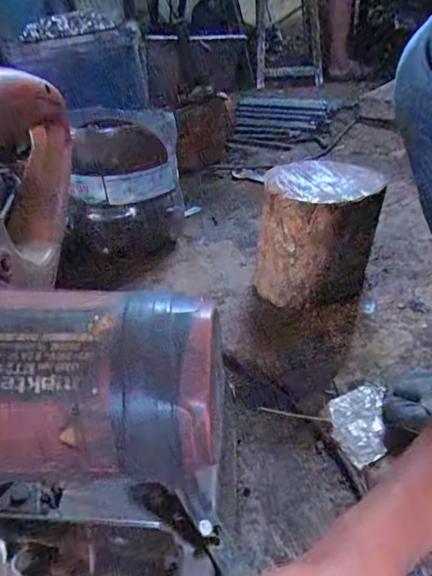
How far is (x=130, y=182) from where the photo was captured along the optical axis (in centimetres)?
82.5

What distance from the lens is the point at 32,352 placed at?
0.21 m

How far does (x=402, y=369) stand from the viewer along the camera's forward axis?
0.62 m

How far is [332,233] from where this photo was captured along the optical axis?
2.166 ft

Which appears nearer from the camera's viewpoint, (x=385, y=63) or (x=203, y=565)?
(x=203, y=565)

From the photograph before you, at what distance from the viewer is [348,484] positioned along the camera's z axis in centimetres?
48.6

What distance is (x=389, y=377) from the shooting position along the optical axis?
0.60 meters

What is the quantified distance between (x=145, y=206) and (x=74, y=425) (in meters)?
0.71

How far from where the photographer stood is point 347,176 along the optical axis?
2.337 feet

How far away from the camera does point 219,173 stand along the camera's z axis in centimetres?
123.8

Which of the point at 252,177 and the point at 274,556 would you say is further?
the point at 252,177

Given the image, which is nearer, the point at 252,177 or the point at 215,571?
the point at 215,571

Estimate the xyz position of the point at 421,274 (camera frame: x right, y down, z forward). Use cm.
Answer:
(38.0, -2.6, 80.6)

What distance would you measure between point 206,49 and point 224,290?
2.955 feet

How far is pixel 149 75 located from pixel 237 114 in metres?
0.39

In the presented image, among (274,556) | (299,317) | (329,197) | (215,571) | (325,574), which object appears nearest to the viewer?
(325,574)

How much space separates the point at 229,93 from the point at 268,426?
1350 millimetres

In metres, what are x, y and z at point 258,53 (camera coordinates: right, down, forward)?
(0.205, -1.123, 2.087)

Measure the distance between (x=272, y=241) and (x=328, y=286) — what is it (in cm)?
12.1

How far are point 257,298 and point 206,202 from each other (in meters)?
0.41

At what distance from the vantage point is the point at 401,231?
0.94m

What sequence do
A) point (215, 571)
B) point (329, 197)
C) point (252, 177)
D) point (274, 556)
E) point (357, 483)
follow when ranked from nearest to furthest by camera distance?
point (215, 571)
point (274, 556)
point (357, 483)
point (329, 197)
point (252, 177)

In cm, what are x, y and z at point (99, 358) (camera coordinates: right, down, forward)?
(-5.6, 3.4, 21.2)
